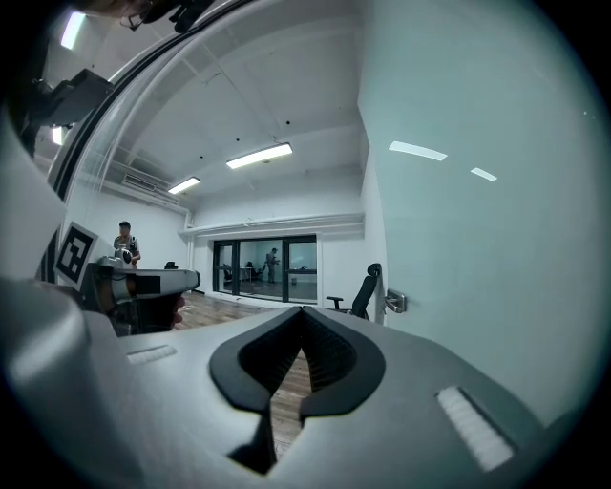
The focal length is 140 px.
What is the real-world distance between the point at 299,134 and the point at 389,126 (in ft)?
7.332

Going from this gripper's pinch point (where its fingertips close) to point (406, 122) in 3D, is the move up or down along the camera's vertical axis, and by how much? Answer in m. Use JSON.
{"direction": "up", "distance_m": 0.474}

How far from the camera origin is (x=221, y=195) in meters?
3.835

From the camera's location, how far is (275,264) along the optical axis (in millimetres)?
3624

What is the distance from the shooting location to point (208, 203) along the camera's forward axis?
3938 mm

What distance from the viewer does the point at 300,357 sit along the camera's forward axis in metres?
1.428

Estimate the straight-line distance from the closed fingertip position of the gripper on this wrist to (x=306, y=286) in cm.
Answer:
339.6

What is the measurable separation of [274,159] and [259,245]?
2.217 m

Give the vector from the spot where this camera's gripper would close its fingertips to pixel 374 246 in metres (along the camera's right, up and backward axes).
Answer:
(0.935, -0.061, -1.730)

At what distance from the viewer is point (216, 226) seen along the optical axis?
10.968 feet

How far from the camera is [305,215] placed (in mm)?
2910

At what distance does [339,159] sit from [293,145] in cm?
103.1

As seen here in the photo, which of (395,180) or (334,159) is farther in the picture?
(334,159)

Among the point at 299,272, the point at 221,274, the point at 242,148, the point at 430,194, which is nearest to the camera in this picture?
the point at 430,194

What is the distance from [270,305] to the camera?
125.33 inches

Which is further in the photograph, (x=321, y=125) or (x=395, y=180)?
(x=321, y=125)

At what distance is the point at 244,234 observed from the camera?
11.691ft

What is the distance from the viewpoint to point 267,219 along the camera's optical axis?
306.2 centimetres

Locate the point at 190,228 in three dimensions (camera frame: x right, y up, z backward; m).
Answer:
(-3.435, 0.289, -3.598)

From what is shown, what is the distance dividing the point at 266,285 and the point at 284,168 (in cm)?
296.1

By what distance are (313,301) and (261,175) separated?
330.5 centimetres

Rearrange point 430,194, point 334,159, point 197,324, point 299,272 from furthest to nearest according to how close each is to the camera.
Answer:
point 299,272, point 334,159, point 197,324, point 430,194

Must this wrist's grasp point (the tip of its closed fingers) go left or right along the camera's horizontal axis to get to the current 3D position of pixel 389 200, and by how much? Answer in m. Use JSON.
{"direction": "right", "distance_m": 0.429}

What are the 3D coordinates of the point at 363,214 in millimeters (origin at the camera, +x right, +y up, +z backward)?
(1061, 448, -2549)

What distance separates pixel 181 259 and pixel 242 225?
2645 mm

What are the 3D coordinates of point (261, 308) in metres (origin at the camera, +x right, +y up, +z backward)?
(-1.052, -1.649, -3.083)

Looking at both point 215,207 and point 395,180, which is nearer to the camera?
point 395,180
